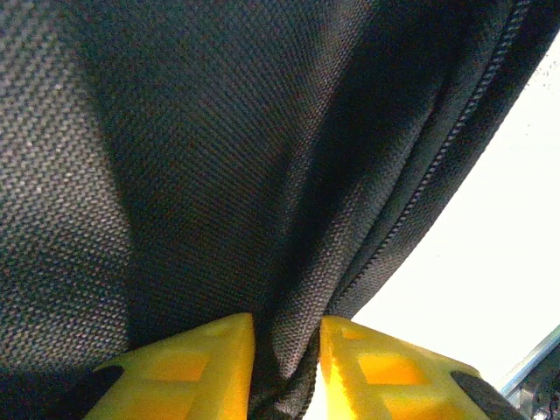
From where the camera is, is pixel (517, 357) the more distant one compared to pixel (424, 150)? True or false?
true

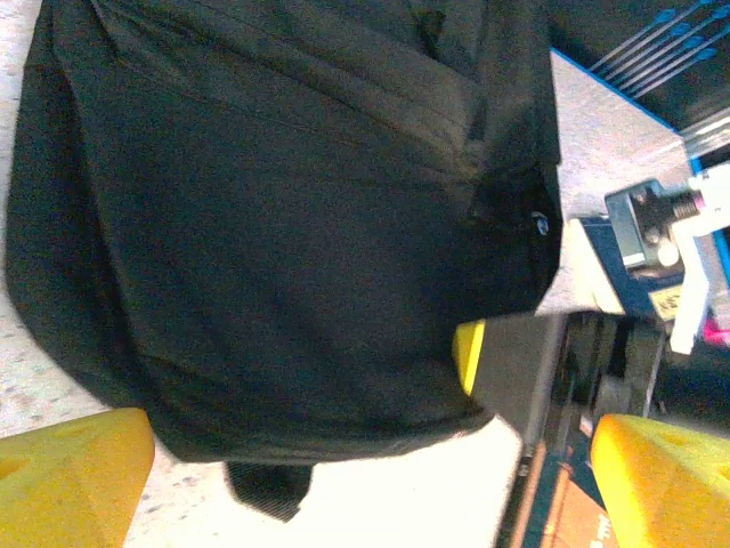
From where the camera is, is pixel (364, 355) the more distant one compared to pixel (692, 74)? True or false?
false

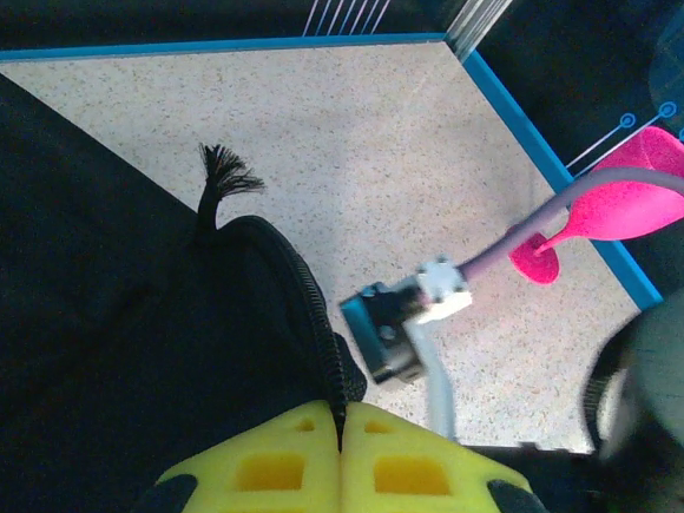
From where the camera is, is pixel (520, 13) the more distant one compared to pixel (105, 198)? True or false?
true

